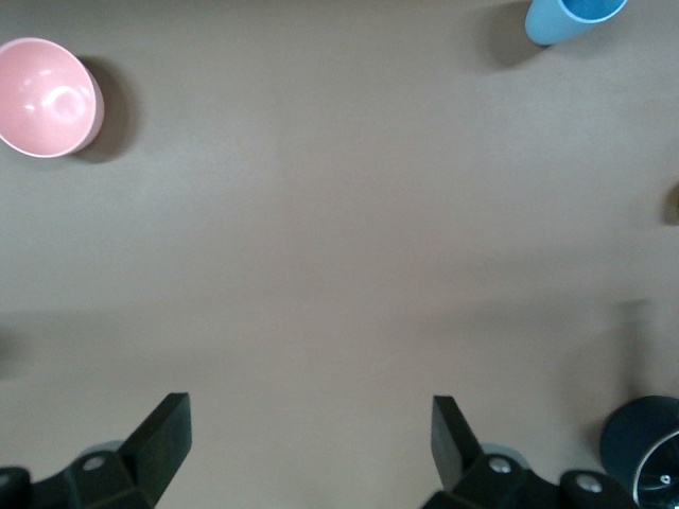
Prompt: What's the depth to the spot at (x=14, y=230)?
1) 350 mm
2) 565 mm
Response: 2

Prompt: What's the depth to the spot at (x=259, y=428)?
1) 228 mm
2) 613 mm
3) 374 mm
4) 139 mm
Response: 2

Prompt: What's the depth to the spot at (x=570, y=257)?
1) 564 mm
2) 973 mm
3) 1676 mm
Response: 1

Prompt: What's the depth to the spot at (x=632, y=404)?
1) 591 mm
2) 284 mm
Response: 1

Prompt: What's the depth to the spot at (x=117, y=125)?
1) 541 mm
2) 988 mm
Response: 1

